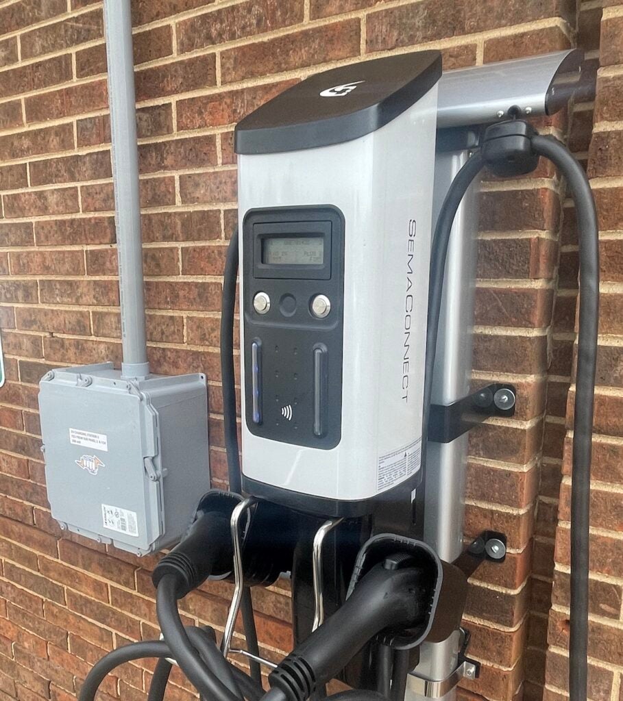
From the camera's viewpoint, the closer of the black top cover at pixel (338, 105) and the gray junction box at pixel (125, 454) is the black top cover.
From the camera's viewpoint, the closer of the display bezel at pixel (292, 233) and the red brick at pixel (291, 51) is the display bezel.
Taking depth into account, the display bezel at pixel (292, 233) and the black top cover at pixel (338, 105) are 0.15 metres apart.
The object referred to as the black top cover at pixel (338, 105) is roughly 0.25 metres long.
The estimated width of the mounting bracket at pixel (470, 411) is 0.04 metres.
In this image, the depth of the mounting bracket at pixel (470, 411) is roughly 1.22 metres.
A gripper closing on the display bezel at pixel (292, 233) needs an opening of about 0.09 metres.
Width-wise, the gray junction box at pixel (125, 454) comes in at 0.28 metres.
